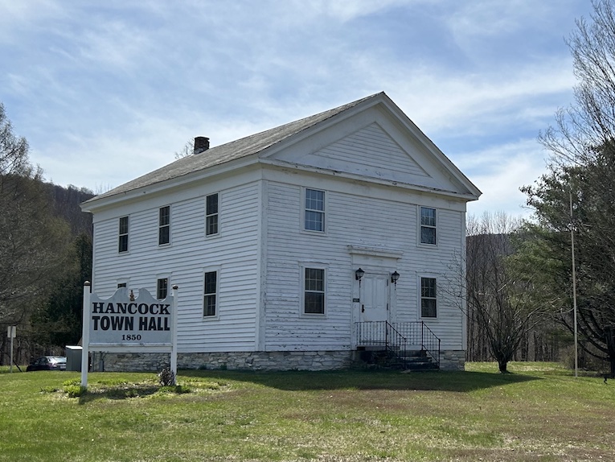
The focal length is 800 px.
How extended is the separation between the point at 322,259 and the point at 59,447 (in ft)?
47.9

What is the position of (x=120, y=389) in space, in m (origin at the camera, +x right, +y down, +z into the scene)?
(-3.68, 3.12, 15.76)

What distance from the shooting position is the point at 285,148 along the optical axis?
23.4 metres

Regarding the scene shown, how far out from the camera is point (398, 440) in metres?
11.1

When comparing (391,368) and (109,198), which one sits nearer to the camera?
(391,368)

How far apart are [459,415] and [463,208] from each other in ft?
50.4

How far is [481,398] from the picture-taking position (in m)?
17.4

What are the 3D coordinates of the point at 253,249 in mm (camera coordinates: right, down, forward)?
(-1533, 538, 22874)

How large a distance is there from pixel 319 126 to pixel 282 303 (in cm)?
548

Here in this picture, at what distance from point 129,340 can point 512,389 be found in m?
9.34

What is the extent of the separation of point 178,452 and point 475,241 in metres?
49.8

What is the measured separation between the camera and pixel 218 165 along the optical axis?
2401cm

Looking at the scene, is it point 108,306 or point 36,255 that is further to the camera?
point 36,255

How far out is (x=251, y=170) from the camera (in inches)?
914

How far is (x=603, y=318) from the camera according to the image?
3033 centimetres

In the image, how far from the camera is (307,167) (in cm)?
2358

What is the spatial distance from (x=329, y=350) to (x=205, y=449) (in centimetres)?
1381

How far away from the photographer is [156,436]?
11.1 m

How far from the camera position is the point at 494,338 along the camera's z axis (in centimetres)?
2910

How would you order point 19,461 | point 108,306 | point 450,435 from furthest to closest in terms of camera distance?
point 108,306
point 450,435
point 19,461

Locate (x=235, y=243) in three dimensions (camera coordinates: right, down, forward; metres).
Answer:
(-2.11, 0.37, 23.64)

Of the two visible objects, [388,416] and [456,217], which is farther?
[456,217]

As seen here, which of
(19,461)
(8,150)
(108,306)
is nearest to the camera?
(19,461)
